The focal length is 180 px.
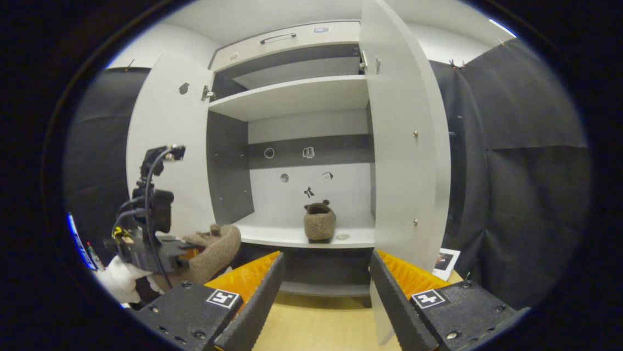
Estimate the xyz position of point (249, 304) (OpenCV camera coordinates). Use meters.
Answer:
(-0.035, 0.076, 0.065)

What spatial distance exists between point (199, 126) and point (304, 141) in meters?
0.39

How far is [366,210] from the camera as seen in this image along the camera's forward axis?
25.31 inches

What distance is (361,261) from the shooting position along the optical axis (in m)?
0.55

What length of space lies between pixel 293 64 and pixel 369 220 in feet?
2.17

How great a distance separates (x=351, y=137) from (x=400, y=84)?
0.48 meters

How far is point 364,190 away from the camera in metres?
0.64

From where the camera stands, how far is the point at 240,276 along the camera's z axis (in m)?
0.10

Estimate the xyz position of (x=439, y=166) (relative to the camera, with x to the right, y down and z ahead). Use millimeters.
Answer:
(98, -10, 110)

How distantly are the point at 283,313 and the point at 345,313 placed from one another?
20.7 cm

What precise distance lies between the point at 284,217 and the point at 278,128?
15.65 inches

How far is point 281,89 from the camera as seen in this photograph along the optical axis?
0.41 m

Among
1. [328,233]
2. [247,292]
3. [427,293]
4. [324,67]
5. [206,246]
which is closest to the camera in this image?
[427,293]

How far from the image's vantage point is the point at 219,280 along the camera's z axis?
0.09 m

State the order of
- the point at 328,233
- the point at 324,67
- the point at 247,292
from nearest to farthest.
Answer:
1. the point at 247,292
2. the point at 328,233
3. the point at 324,67

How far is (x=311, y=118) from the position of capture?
66.1 cm

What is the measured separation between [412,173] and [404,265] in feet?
0.35

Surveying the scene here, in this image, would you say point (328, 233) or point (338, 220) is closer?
point (328, 233)

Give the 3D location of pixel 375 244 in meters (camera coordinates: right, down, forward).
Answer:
(0.145, 0.179, 0.360)

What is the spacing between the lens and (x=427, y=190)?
0.415 ft

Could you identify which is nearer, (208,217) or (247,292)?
(247,292)

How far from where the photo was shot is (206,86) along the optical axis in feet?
1.33
